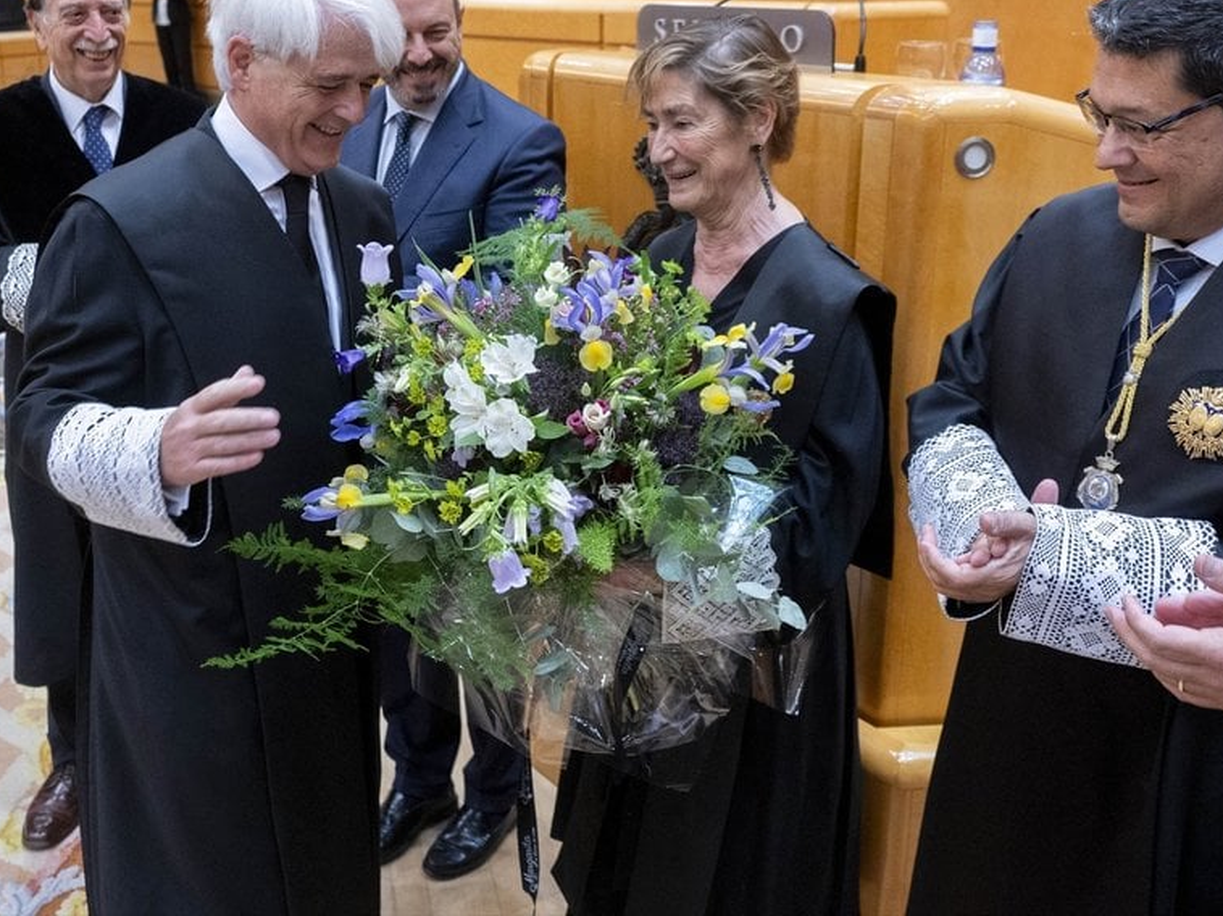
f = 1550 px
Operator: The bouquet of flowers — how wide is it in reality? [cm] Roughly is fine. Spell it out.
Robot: fifty-one centimetres
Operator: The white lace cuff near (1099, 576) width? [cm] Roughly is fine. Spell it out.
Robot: fifteen centimetres
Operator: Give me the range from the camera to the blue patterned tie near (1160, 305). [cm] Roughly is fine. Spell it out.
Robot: one hundred forty-four centimetres
